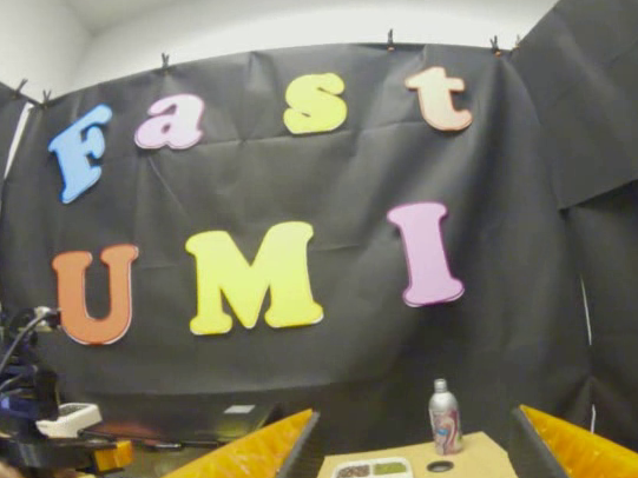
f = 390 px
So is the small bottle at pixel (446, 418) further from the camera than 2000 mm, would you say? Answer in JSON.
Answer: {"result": false}
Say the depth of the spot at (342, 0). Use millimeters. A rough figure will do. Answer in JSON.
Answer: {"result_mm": 1393}
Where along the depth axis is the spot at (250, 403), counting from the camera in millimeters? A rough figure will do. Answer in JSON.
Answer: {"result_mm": 876}
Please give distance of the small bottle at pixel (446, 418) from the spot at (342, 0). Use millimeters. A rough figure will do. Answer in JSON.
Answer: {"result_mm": 1820}
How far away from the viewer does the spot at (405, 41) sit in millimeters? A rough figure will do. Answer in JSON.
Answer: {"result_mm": 1214}
